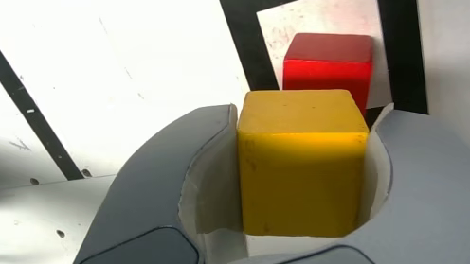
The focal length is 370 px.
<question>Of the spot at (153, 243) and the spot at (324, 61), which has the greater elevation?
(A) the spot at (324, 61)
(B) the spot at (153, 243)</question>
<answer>B</answer>
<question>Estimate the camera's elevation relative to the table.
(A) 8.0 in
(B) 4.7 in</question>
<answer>A</answer>
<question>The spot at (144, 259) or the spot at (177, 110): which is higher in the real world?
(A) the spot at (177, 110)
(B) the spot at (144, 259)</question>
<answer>B</answer>
